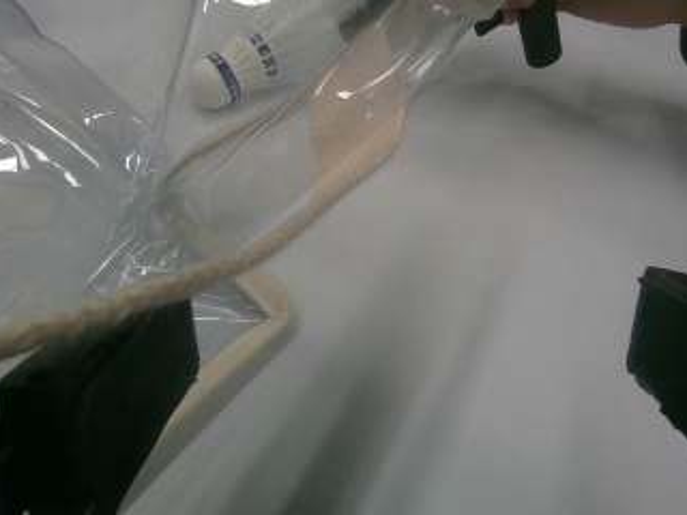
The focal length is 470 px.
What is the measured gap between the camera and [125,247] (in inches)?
7.28

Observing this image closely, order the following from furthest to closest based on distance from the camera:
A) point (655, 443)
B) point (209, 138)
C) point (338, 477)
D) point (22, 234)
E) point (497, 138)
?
point (497, 138) → point (209, 138) → point (22, 234) → point (655, 443) → point (338, 477)

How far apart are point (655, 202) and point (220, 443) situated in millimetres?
267

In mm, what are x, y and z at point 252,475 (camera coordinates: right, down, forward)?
(-28, 66, 142)

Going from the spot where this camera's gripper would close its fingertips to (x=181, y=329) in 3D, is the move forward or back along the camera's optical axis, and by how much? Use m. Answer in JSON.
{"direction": "back", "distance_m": 0.030}

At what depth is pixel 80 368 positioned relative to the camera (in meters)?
0.062

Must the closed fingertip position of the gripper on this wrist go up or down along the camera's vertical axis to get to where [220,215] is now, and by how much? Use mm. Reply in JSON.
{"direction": "up", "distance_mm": 26}

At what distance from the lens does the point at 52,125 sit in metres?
0.234

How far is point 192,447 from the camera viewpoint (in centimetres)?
14.5

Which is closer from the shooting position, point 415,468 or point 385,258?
point 415,468

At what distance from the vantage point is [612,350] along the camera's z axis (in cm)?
19.1

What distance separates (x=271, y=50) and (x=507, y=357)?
0.208 meters

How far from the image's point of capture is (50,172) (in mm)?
210

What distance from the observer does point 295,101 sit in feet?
0.889

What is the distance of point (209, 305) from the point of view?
173 mm

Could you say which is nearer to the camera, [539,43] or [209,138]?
[209,138]

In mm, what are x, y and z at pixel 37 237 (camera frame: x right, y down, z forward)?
(-120, -8, 188)

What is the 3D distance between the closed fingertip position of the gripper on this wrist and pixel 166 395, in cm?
5.8

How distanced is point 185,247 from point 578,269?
17.9cm

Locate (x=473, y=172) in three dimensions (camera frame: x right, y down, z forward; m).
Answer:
(0.072, -0.047, 0.256)

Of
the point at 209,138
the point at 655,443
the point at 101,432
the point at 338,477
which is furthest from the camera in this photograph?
the point at 209,138

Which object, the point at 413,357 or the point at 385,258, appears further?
the point at 385,258

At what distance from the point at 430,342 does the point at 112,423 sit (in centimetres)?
13.5

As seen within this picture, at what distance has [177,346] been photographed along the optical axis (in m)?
0.081

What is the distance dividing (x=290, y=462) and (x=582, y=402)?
11.2 cm

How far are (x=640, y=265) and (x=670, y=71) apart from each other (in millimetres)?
267

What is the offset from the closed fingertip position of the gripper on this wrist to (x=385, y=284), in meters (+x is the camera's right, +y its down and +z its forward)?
(0.003, 0.004, 0.084)
